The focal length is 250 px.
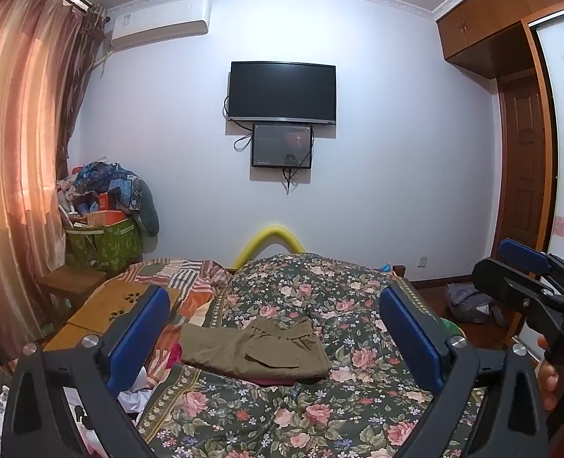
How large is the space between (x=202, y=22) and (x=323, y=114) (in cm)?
114.4

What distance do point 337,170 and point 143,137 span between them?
4.764 ft

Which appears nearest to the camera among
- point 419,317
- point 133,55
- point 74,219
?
point 419,317

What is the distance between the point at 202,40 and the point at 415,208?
2.125 meters

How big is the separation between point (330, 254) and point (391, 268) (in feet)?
2.287

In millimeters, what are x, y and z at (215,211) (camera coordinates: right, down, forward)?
(-473, -123, 1757)

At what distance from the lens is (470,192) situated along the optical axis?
1825 millimetres

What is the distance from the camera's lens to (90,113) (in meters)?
1.512

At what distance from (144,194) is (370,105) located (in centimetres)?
174.8

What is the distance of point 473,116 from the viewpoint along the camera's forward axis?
5.463 feet

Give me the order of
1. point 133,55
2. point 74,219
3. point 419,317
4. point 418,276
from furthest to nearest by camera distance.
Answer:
point 418,276 > point 133,55 > point 74,219 > point 419,317

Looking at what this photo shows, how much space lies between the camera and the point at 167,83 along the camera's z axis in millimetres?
1520

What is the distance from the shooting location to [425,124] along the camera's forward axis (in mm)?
1677

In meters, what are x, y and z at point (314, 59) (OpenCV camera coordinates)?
(0.245, -1.223, 1.533)

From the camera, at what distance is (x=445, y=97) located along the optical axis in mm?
1625

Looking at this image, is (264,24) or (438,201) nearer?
(264,24)

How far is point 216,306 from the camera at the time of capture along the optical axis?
0.830 metres

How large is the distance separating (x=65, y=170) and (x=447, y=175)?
3.136 metres

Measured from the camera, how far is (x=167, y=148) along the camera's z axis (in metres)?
1.635

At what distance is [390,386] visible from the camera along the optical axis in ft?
1.345

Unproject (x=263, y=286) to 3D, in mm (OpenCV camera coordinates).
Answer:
(-66, 206, 891)

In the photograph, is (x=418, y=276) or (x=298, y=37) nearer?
(x=298, y=37)
